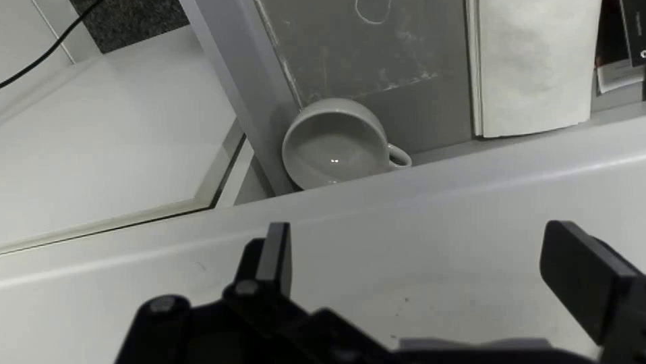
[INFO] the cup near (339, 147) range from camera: 448 millimetres
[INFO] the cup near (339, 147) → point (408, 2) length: 144 millimetres
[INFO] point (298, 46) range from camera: 417 millimetres
